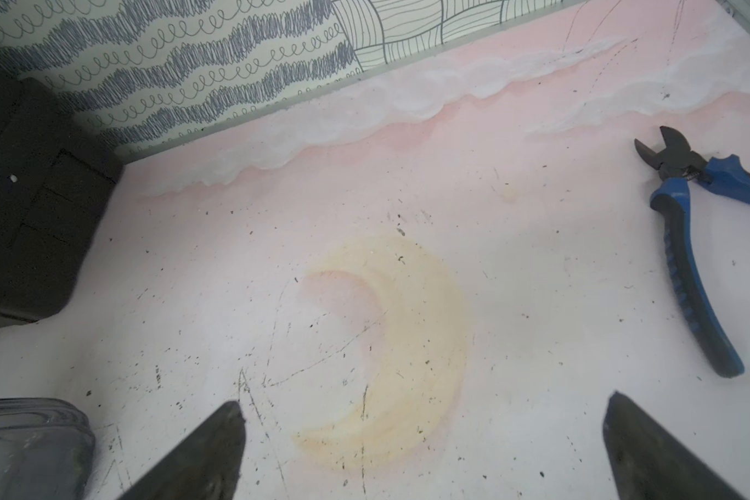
How far should you strafe to line up with the black plastic toolbox at <5, 177>, in inches?
Left: 14.4 inches
How far does the arm still need to advance before the fingertips are even with the black plastic toolbox at <5, 177>, in inches?
Approximately 9.2 inches
